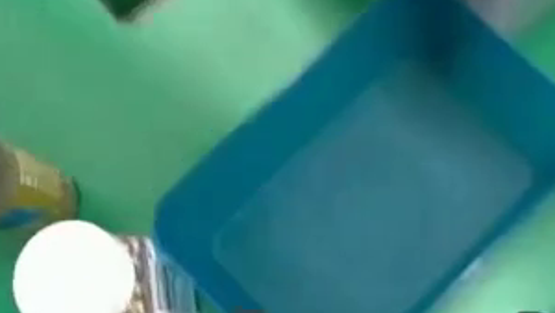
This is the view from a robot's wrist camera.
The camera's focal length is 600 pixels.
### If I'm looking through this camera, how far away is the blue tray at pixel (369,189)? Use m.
0.338

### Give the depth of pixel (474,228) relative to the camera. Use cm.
32.0

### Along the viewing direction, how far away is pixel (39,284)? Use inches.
9.5

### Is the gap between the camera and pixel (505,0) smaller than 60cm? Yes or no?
Yes

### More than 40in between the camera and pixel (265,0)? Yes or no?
No

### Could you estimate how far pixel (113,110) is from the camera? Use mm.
384

